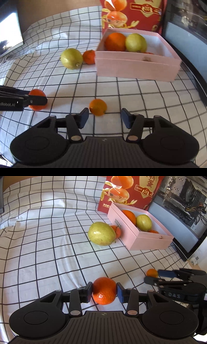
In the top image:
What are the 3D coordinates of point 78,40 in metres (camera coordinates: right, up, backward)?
(-0.117, 0.208, -0.385)

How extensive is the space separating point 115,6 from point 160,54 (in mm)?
244

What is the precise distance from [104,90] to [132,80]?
0.234 feet

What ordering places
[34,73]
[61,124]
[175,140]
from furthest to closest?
1. [34,73]
2. [61,124]
3. [175,140]

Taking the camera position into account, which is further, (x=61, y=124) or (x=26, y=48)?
(x=26, y=48)

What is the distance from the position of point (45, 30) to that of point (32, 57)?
5.83 inches

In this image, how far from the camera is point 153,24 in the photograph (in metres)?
0.28

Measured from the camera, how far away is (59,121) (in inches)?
3.22

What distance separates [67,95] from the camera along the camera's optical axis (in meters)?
0.20

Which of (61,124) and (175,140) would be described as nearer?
(175,140)

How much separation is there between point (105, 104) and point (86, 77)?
3.97 inches

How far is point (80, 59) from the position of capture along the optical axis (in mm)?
238

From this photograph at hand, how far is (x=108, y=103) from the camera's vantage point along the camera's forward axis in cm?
18.5

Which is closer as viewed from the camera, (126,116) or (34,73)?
(126,116)

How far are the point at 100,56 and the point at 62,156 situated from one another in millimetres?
187

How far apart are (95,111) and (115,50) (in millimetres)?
186

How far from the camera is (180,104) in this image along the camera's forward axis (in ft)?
0.54

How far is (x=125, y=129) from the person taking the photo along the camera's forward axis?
5.82 inches

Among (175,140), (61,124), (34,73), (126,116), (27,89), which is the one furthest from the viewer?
(34,73)

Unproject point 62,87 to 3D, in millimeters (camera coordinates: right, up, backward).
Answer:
(-103, -2, -221)

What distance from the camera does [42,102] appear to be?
15.6cm

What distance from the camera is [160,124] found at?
73 millimetres

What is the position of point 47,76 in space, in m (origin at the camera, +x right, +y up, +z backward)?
(-0.176, 0.033, -0.259)
